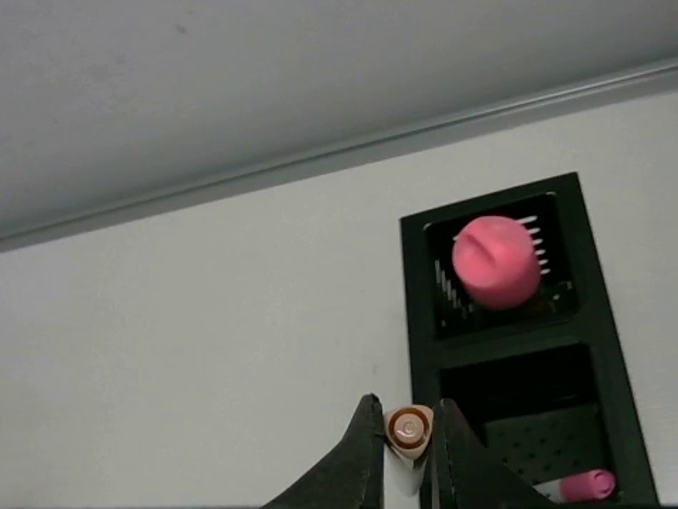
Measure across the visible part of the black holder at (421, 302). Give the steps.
Actual size ≈ 10.5 cm
Edges: (411, 388), (617, 336)
Size in pixels = √((617 − 411)² + (388 − 336)²) = 212 px
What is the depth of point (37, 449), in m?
0.527
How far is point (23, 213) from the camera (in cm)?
70.9
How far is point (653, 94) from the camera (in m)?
0.489
